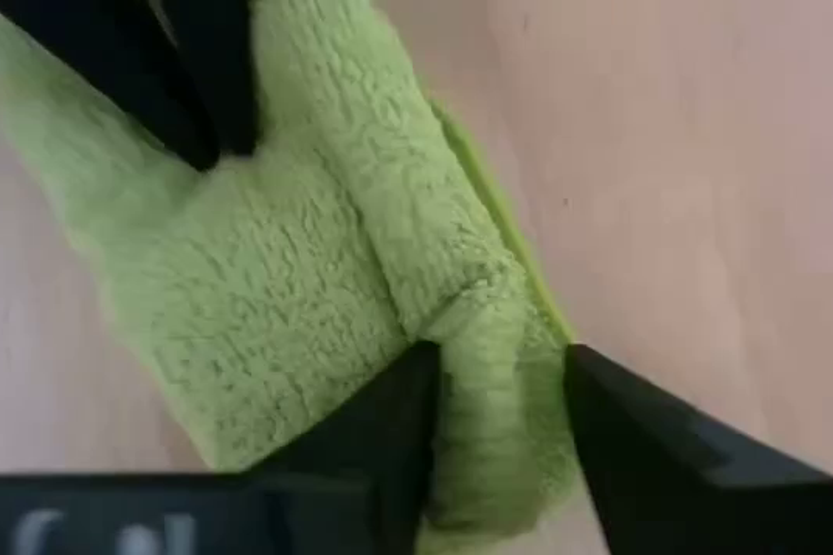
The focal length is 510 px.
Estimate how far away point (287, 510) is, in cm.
3.5
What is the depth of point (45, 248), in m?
0.12
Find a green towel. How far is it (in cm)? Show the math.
Position in the image: (326, 253)
Endpoints: (119, 335), (467, 144)
Size in the image = sqrt((467 - 119)**2 + (335 - 144)**2) = 397 px
Real size ~ 8.9 cm
Depth = focal length * real size / size in the image = 510 * 8.9 / 397 = 11.4 cm
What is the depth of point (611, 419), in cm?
8.1
